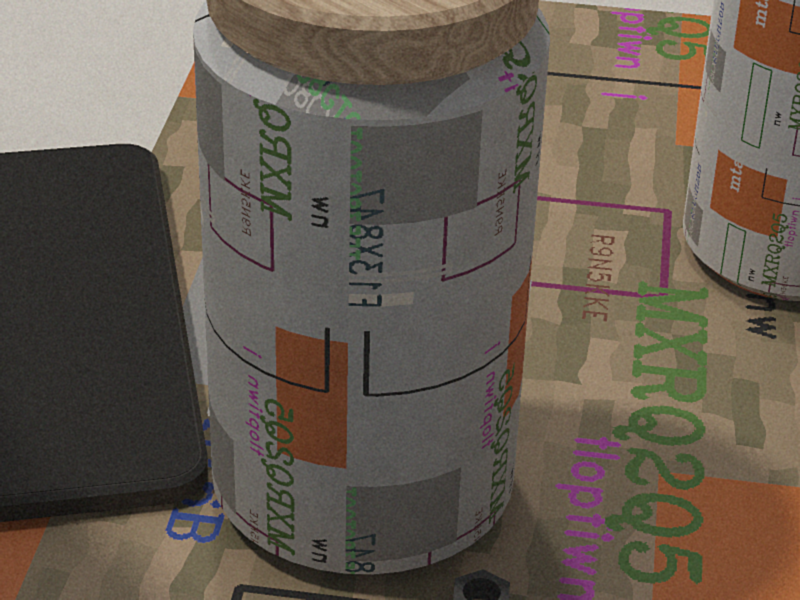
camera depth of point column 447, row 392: 16.5 inches.
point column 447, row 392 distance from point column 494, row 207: 1.8 inches.
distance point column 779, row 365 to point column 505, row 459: 4.3 inches.
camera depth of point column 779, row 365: 20.5 inches.
